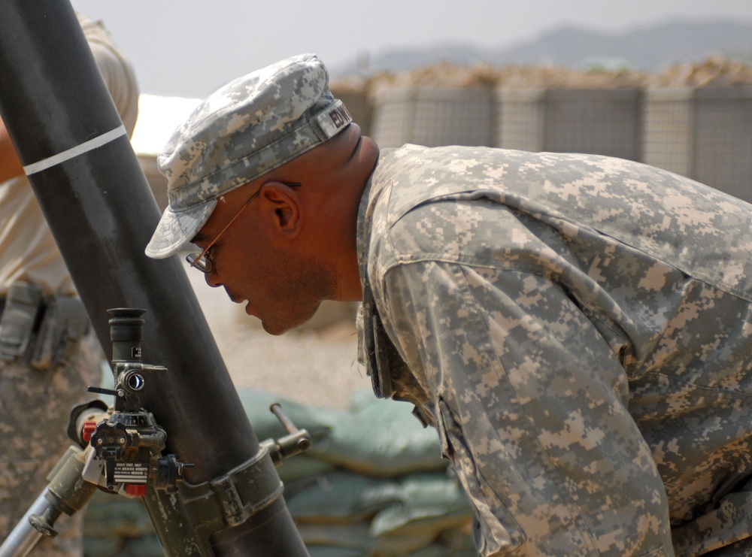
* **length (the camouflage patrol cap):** 0.26m
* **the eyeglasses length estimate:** 0.15m
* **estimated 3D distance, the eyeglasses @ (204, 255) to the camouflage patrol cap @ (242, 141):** 0.15m
